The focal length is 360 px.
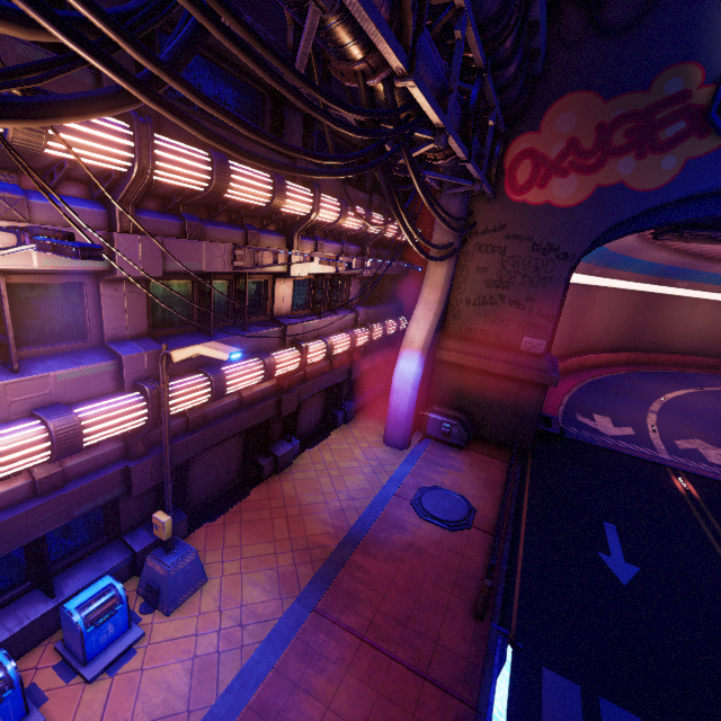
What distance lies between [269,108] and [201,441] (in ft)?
29.2

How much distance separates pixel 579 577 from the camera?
10.3 m

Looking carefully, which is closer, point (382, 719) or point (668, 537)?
point (382, 719)

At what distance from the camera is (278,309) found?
11.6 meters

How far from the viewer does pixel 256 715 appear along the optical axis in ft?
20.6

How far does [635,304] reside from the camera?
1447 inches

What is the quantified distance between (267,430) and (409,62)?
1043 cm

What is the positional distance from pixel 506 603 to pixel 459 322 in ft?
37.1

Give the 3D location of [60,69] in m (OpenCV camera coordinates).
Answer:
(-2.27, -2.20, 2.72)

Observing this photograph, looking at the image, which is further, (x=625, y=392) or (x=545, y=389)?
(x=625, y=392)

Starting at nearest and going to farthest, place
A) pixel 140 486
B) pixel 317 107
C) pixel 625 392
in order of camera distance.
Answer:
pixel 317 107
pixel 140 486
pixel 625 392

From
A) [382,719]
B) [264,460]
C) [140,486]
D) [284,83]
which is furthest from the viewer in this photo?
[264,460]

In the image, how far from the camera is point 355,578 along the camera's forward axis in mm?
9164

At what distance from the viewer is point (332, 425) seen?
1673cm

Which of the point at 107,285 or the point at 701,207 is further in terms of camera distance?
the point at 701,207

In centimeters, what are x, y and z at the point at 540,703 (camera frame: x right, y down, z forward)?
(357, 682, 717)

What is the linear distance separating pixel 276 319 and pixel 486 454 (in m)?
11.0

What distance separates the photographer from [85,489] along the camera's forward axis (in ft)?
22.9

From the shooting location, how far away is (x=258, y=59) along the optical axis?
3715mm

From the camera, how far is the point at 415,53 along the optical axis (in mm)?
5957

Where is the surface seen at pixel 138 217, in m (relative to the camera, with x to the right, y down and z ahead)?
(-4.29, -2.75, 6.95)

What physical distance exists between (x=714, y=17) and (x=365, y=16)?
14846mm

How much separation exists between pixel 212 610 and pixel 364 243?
43.2ft
